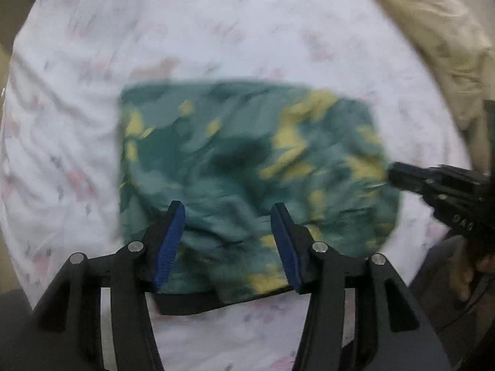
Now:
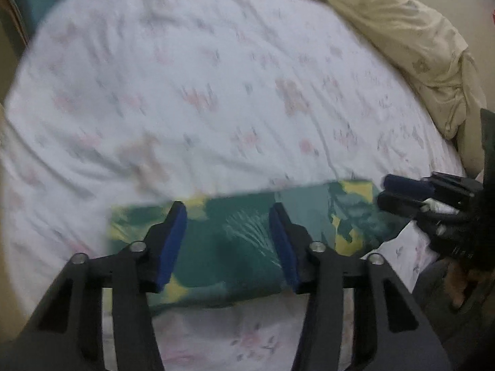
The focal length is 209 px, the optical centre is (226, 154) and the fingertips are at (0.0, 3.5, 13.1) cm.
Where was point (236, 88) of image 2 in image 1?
[262, 29]
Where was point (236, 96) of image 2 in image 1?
[262, 35]
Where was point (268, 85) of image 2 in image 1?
[293, 32]
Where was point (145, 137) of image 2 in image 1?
[164, 62]
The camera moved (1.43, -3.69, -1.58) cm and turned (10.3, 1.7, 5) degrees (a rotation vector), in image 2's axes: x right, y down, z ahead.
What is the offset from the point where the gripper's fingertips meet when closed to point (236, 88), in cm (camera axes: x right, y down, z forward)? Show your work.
In image 1: (262, 29)
Lens distortion: too large to triangulate
Depth by eye ~ 30.1 cm
Right of the camera ~ 1.4 cm
Down from the camera ~ -9.8 cm
Offset = (right, down, depth) - fingertips = (1.4, -9.8, 30.1) - (0.0, 3.5, 13.1) = (1.4, -13.3, 17.0) cm
Would closing now pinch that exact spot? no
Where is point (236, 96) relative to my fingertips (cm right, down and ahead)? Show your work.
In image 1: (262, 35)
Lens distortion: too large to triangulate
Depth by eye ~ 29.4 cm
Right of the camera ~ 1.4 cm
Down from the camera ~ -8.4 cm
Offset = (right, down, depth) - fingertips = (1.4, -8.4, 29.4) - (0.0, 3.5, 13.1) = (1.4, -11.9, 16.3) cm
Would closing now pinch that exact spot? no
